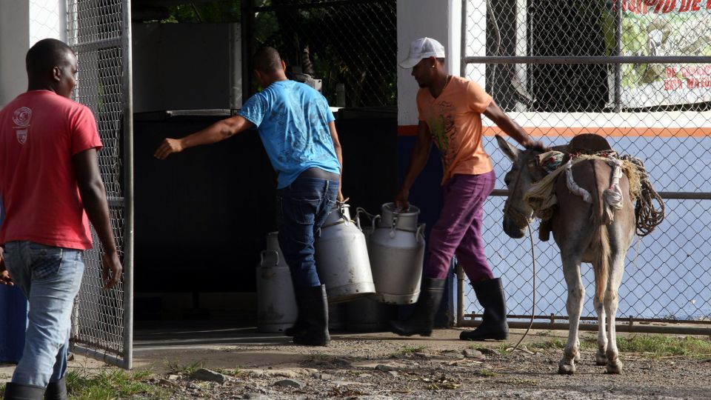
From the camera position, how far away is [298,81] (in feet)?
52.1

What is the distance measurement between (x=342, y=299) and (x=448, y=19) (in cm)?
248

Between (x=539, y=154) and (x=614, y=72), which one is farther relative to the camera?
(x=614, y=72)

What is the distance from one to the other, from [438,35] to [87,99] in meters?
3.24

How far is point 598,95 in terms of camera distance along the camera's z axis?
18.2 meters

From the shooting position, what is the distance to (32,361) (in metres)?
8.35

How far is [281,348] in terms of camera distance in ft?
45.9

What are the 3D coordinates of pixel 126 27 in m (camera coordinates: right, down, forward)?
(-1.31, -0.98, 11.36)

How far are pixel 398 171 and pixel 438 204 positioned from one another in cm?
42

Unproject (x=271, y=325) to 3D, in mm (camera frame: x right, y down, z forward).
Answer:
(-658, 983, 15586)

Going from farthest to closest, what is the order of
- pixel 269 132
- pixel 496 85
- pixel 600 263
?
pixel 496 85 → pixel 269 132 → pixel 600 263

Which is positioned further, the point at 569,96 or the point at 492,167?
the point at 569,96

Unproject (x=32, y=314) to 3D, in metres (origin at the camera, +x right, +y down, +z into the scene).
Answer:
(-1.39, 0.49, 8.57)

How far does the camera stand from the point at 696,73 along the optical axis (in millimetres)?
17984

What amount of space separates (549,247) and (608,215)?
474 cm

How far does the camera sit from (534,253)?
51.8 feet

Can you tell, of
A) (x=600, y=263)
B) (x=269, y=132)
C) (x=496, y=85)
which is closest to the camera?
(x=600, y=263)

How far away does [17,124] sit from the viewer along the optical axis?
28.5 ft

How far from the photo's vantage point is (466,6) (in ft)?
50.8

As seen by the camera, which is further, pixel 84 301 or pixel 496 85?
pixel 496 85

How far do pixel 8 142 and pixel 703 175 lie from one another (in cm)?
896

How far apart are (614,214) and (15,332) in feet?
12.5

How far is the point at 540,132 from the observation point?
53.8 feet
